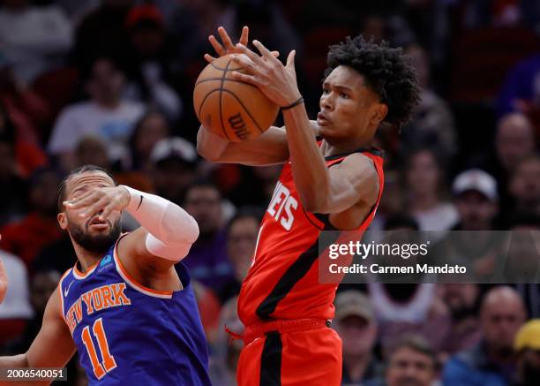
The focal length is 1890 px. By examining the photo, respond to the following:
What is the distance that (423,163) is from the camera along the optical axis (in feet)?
57.0

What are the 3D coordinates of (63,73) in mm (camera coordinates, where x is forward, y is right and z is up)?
(20096, -2206, 1270)

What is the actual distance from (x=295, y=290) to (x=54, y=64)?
12170 mm

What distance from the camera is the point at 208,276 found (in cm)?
1593

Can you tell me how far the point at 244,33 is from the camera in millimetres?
8709

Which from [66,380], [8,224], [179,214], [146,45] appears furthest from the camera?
[146,45]

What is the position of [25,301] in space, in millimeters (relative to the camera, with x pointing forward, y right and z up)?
(15301, -1987, -881)

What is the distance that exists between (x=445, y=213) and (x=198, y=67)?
4402 mm

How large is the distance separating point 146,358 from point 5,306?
6337 millimetres

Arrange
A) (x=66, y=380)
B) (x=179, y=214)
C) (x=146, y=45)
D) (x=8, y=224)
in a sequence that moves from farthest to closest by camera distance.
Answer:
(x=146, y=45) → (x=8, y=224) → (x=66, y=380) → (x=179, y=214)

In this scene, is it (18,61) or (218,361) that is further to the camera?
(18,61)

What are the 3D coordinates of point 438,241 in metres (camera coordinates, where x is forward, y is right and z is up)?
(15.26, 1.36, -0.39)

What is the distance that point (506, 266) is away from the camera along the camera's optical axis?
14.7m

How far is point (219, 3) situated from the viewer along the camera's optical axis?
21025 millimetres

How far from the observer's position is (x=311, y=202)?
8.38 metres

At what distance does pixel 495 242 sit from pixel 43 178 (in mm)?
4203

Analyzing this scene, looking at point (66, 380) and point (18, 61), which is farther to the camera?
point (18, 61)

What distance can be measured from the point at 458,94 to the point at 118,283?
11836mm

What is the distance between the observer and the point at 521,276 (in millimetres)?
14604

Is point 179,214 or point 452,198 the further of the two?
point 452,198

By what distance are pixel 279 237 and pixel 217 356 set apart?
490 centimetres

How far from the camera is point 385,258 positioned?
1397cm

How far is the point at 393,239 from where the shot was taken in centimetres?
1488
